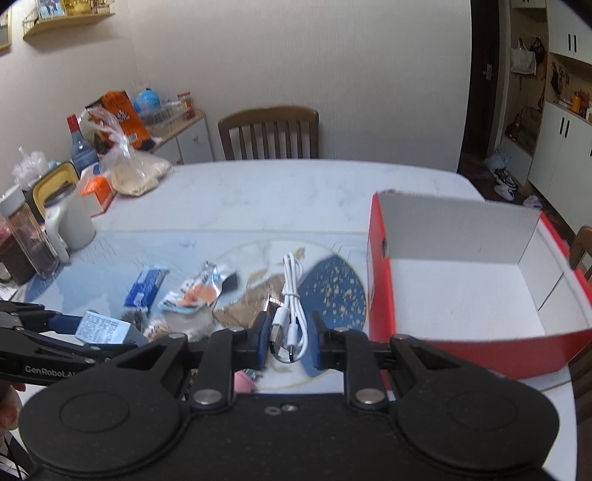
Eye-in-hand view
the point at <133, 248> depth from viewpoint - 0.482m.
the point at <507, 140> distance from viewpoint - 2.048m.
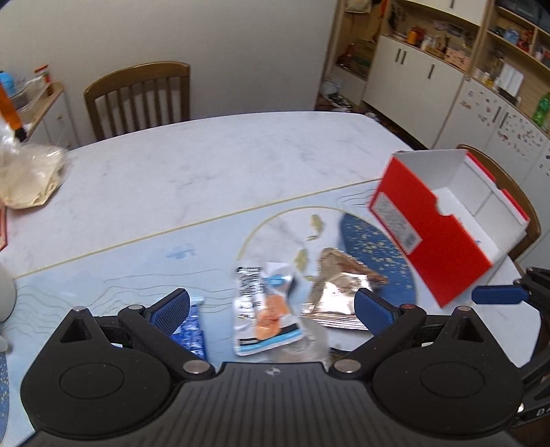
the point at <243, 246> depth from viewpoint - 0.334m.
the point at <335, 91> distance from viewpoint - 2.727m.
